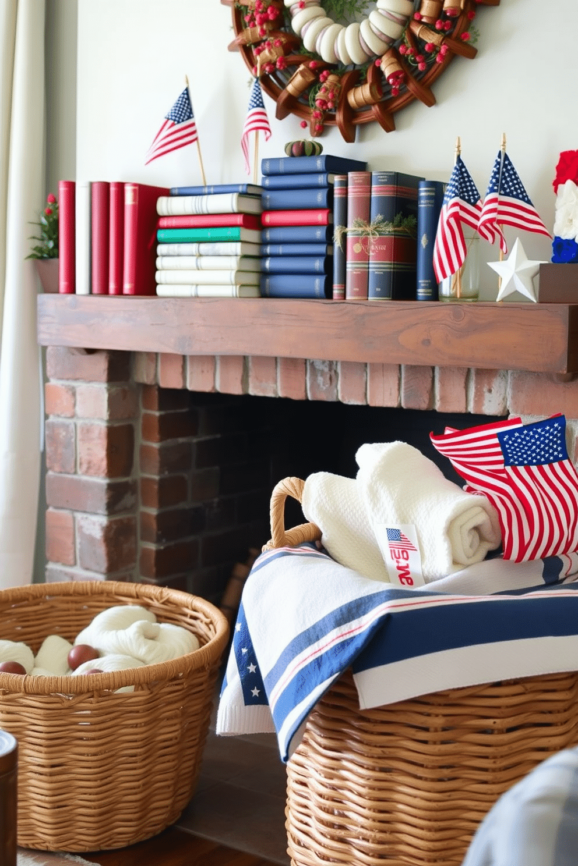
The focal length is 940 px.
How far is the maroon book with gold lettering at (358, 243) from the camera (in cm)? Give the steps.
Opposite edges: (359, 171), (357, 300)
Real size: about 24.4 cm
Size in the image = sqrt((359 - 357)^2 + (300 - 171)^2) = 129 px
Depth = focal length * real size / size in the image = 940 * 24.4 / 129 = 177.8 cm
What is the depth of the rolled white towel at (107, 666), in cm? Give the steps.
Opposite edges: (77, 668), (133, 690)
Real size: about 10.5 cm
Size in the image = sqrt((133 - 77)^2 + (690 - 668)^2) = 60 px
Depth = focal length * real size / size in the image = 940 * 10.5 / 60 = 164.5 cm
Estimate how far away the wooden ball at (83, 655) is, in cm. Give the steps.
Opposite edges: (68, 666), (98, 651)
Real size: about 6.0 cm
Size in the image = sqrt((98 - 68)^2 + (666 - 651)^2) = 34 px
Depth = focal length * real size / size in the image = 940 * 6.0 / 34 = 165.9 cm
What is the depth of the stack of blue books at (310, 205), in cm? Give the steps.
Opposite edges: (313, 154), (313, 297)
Real size: about 28.5 cm
Size in the image = 297 - 154 = 143 px
Depth = focal length * real size / size in the image = 940 * 28.5 / 143 = 187.3 cm
